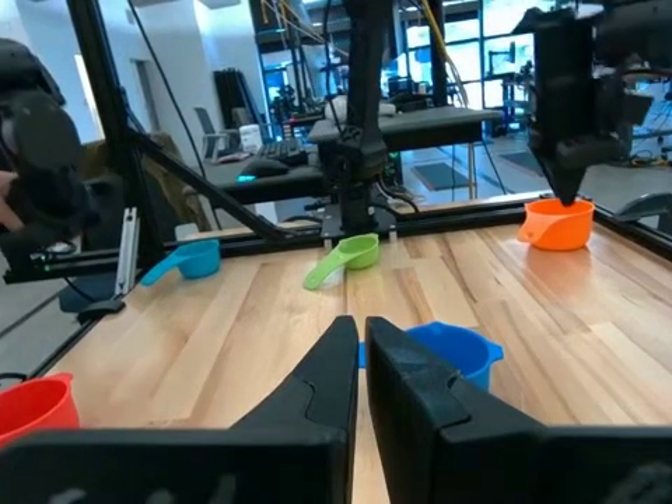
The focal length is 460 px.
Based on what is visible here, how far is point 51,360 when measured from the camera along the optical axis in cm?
50.7

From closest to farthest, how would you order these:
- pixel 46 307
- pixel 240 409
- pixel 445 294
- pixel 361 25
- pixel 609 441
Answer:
pixel 609 441 < pixel 240 409 < pixel 445 294 < pixel 361 25 < pixel 46 307

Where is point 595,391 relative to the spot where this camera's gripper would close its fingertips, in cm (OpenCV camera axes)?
(19.5, 8.9, 24.7)

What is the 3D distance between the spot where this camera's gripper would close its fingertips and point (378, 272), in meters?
0.53

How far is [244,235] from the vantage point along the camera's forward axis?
80.5 centimetres

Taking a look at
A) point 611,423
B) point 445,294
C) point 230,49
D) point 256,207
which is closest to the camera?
point 611,423

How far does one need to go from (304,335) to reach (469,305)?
186 mm

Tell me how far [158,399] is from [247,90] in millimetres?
5111

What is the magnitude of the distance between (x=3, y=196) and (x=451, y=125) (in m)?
0.92

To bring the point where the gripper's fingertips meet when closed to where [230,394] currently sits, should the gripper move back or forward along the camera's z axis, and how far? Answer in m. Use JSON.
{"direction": "forward", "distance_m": 0.299}

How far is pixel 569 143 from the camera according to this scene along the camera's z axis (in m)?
0.48

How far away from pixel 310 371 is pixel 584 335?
43.0cm

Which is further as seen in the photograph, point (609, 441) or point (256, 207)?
point (256, 207)

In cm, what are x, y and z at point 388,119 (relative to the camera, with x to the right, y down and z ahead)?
(13.7, -34.9, 120.5)

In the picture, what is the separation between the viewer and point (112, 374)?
0.46m

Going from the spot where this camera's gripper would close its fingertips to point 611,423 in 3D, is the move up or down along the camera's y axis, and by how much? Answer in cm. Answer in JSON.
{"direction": "down", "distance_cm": 10.1}

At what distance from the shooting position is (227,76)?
512.5 centimetres

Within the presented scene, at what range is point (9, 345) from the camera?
8.166 feet

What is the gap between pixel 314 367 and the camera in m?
0.08

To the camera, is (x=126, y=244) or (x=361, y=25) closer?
(x=361, y=25)

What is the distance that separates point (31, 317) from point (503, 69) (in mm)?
4702

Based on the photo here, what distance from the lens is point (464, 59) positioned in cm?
475.6

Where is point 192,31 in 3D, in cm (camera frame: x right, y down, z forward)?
(-161.8, -248.2, 505.1)

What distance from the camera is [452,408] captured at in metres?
0.06

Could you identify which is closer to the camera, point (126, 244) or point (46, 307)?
point (126, 244)

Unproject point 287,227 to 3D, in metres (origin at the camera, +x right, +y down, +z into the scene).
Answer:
(-0.096, -0.048, 0.892)

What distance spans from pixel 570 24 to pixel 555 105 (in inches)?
3.08
